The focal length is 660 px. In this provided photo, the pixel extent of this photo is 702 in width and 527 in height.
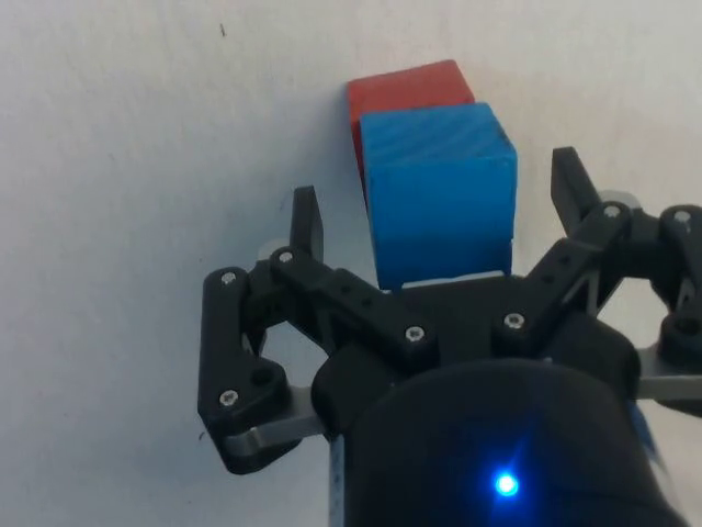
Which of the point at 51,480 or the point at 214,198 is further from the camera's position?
the point at 51,480

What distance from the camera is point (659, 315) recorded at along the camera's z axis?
37.9cm

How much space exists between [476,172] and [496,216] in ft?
0.059

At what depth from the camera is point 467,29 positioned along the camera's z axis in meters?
0.287

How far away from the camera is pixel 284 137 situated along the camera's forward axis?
310 mm

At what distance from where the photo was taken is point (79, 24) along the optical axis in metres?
0.280

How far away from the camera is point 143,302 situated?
0.360 meters

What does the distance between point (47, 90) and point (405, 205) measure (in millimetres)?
177

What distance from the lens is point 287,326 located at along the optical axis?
0.372 metres

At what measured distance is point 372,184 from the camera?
22.0 cm

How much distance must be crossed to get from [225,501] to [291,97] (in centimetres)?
28.5

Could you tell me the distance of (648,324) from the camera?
1.252ft

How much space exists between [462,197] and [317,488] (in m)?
0.291

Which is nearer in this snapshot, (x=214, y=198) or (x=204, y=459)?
(x=214, y=198)

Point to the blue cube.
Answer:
(440, 192)

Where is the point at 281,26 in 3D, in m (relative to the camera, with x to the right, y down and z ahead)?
(-0.030, -0.105, 0.283)

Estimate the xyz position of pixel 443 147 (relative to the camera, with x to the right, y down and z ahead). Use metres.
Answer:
(0.030, -0.042, 0.222)

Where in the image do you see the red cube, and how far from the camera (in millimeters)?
(407, 83), 279 millimeters

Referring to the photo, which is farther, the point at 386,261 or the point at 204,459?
the point at 204,459
